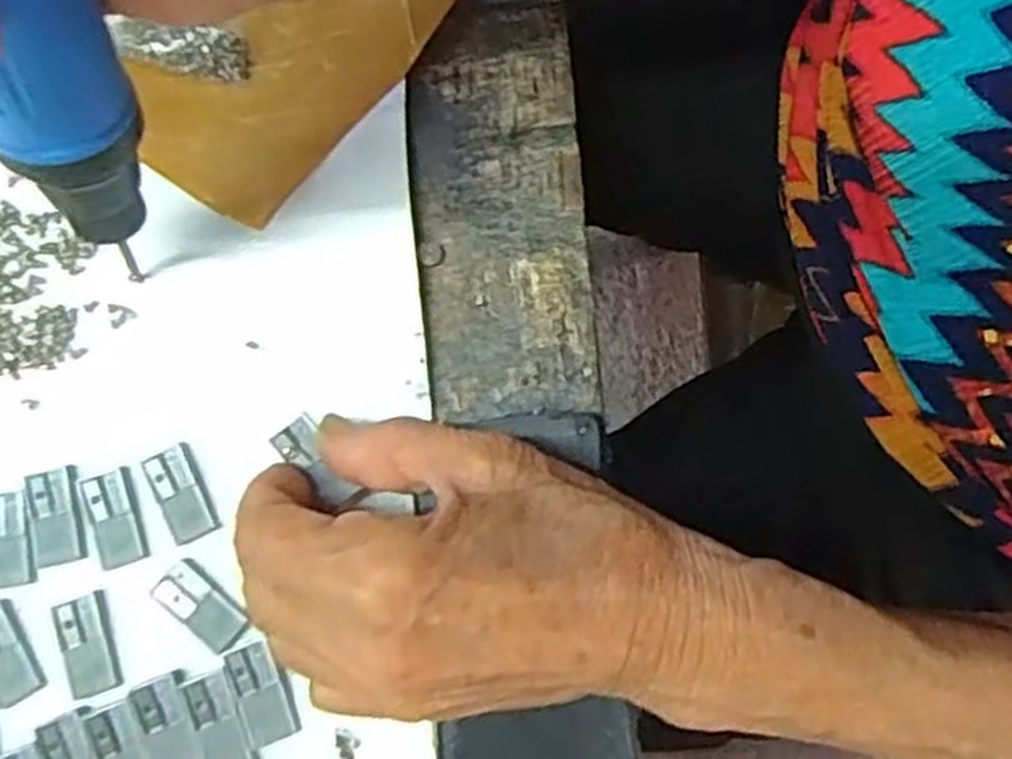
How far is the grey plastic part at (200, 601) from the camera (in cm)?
26.4
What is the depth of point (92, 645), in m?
0.261
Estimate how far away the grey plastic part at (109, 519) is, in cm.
27.2
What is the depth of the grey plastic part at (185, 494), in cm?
27.2
